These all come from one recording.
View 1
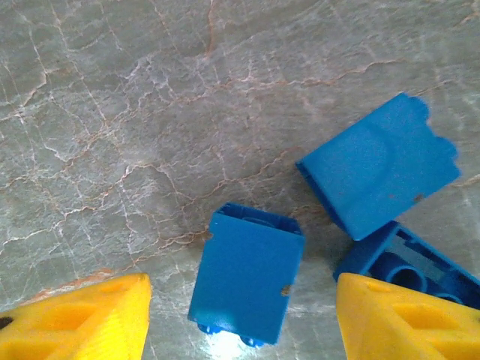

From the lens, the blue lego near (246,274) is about 3.8 in away.
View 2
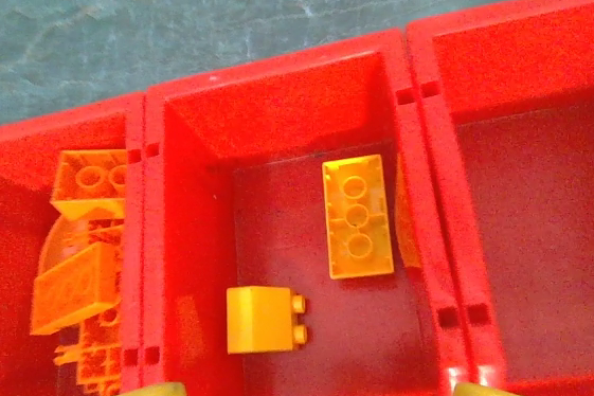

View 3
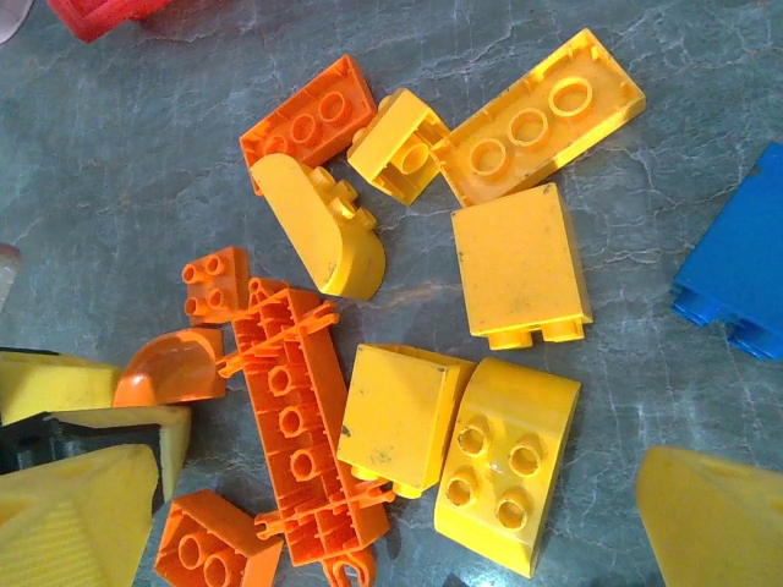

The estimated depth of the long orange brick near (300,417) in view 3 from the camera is 6.9 in.
